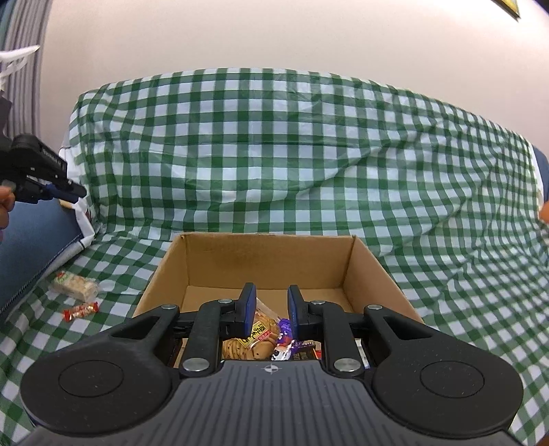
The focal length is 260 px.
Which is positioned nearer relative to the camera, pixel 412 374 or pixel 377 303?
pixel 412 374

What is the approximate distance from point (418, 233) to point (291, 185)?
325 millimetres

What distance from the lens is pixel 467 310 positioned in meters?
0.40

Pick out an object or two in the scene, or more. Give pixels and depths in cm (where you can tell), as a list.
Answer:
- open cardboard box (271, 257): 39.7 cm
- cracker packet (255, 340)
- clear-wrapped snack bar (74, 284)
- green-and-white checked cloth (308, 154): 60.3 cm
- small red-wrapped candy (81, 311): 33.6 cm

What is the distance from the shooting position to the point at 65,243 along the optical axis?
46.3 centimetres

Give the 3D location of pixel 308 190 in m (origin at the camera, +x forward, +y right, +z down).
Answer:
(0.611, 0.088, -0.094)

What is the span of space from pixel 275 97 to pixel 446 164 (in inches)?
20.79

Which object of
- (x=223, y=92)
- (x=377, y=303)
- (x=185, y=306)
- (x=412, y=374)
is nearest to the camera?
(x=412, y=374)

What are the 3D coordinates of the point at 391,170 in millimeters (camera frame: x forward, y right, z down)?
(614, 316, -158)

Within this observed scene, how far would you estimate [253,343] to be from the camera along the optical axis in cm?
26.5

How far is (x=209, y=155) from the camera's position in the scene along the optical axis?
592 millimetres

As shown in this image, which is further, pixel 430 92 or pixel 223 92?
pixel 430 92

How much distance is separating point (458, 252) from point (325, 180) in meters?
0.44

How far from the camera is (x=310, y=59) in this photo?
2.039 feet

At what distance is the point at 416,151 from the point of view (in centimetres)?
60.8

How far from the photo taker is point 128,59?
601 millimetres

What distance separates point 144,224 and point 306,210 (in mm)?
418

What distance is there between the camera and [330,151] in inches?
23.68
